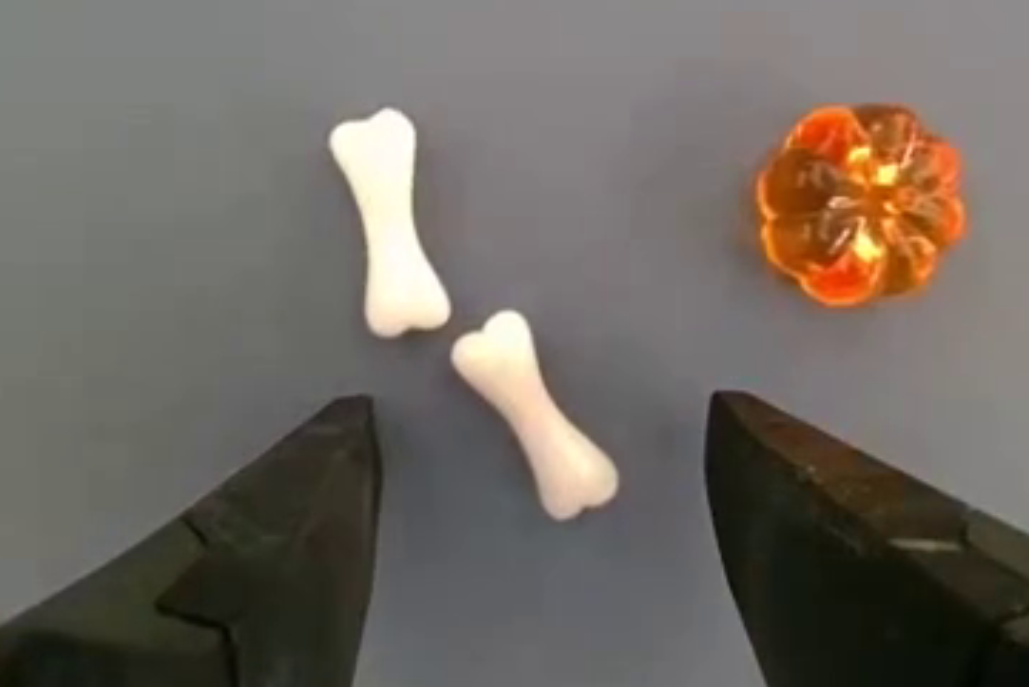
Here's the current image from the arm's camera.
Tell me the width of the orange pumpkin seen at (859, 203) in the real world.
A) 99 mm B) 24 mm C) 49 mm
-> B
